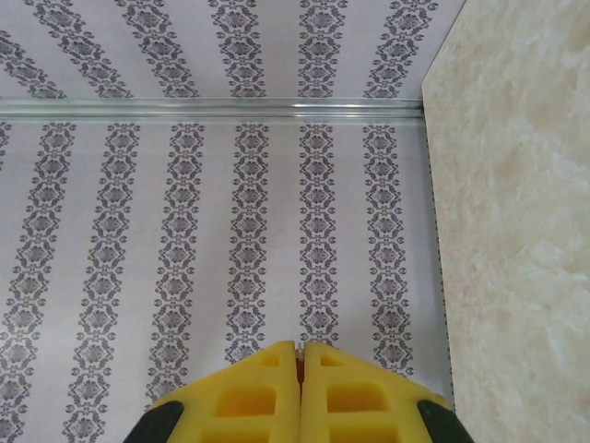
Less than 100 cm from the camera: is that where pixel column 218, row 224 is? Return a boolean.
true
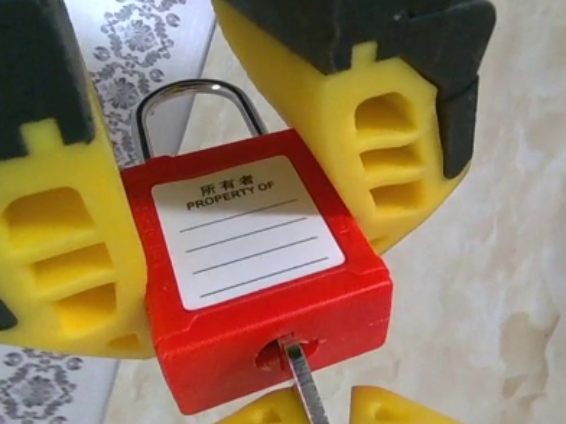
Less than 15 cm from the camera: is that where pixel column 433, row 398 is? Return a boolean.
false
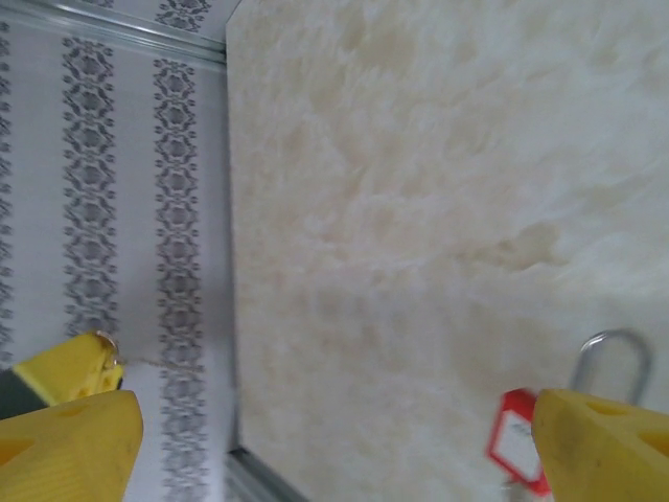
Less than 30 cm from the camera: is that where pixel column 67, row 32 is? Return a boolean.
false
